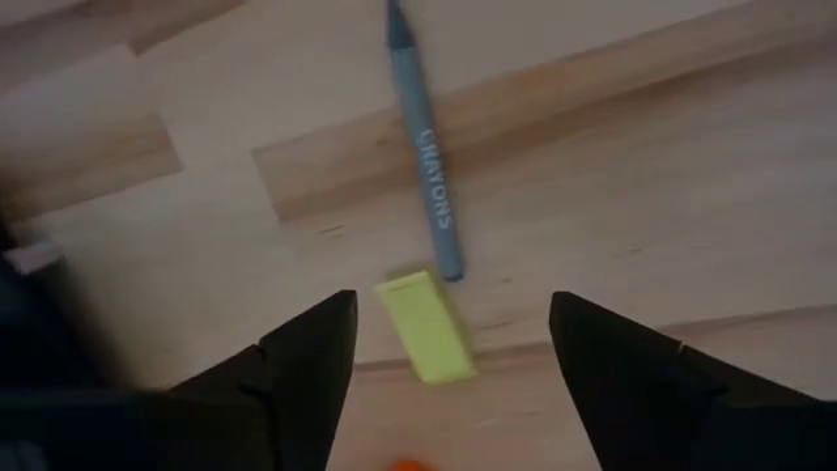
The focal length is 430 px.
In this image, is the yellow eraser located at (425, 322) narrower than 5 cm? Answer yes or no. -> yes
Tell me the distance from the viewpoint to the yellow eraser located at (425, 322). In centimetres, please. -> 15.6
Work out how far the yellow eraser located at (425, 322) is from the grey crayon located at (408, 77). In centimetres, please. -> 8.4
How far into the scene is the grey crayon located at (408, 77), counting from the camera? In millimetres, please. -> 128
